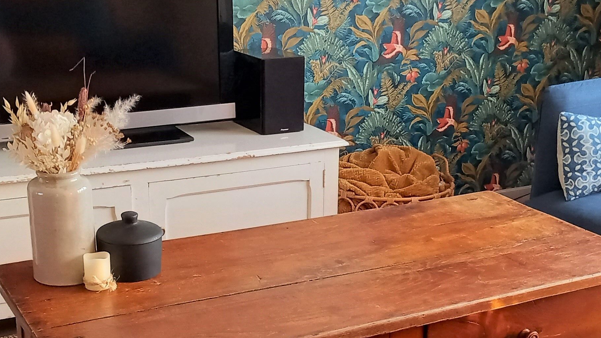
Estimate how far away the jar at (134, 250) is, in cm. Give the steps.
Opposite edges: (130, 211), (130, 282)
Actual size ≈ 13.8 cm
Size in pixels = 282 − 211 = 71 px
Focal length ≈ 950 px
Depth = focal length × actual size ÷ size in pixels = 950 × 13.8 ÷ 71 = 184.6 cm
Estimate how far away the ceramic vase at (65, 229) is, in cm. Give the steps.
Opposite edges: (58, 173), (66, 285)
Actual size ≈ 21.3 cm
Size in pixels = √((66 − 58)² + (285 − 173)²) = 112 px
Depth = focal length × actual size ÷ size in pixels = 950 × 21.3 ÷ 112 = 180.7 cm
